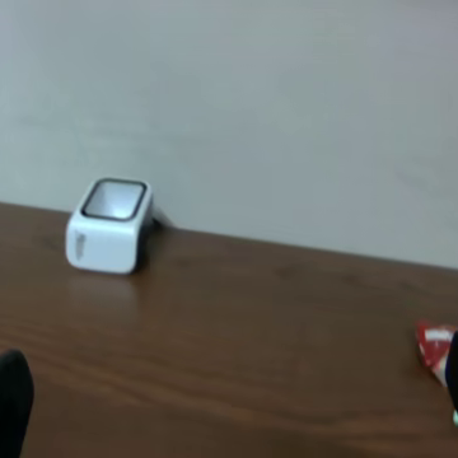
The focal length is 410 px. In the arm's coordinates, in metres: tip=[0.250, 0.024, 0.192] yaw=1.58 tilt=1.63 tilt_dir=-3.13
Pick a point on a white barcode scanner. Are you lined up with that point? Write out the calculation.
White barcode scanner: at (111, 218)
Spot straight below the gripper: below the image
Gap right in the image ≈ -0.135 m
Gap up in the image ≈ 0.400 m
Image right, in the arm's axes = (cos(yaw), sin(yaw)) = (cos(1.58), sin(1.58)) = (-0.009, 1.000)
Image up, in the arm's axes = (-sin(yaw), cos(yaw)) = (-1.000, -0.009)
Move = gap right × image right + gap up × image up = -0.135 × (-0.009, 1.000) + 0.400 × (-1.000, -0.009) = (-0.399, -0.139) m
New position = tip + move = (0.250, 0.024) + (-0.399, -0.139) = (-0.149, -0.115) m
Distance to move = √((-0.399)² + (-0.139)²) = 0.423 m
Lined up (within 0.02 m)? 0.423 ≥ 0.02, so no
